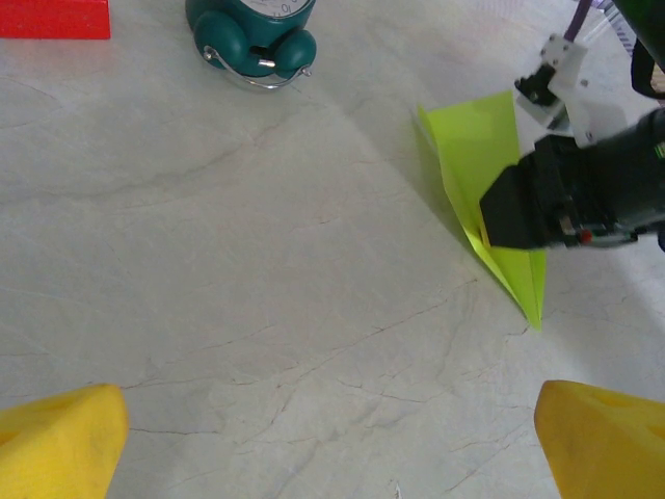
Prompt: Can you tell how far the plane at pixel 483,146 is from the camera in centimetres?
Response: About 34.4 centimeters

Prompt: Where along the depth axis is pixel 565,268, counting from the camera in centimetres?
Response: About 35.9 centimeters

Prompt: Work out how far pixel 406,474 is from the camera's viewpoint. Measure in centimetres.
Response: About 23.0 centimeters

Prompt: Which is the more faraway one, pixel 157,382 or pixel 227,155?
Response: Pixel 227,155

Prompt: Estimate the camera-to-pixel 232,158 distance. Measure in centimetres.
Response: About 26.8 centimeters

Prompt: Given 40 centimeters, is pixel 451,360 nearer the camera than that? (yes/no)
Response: Yes

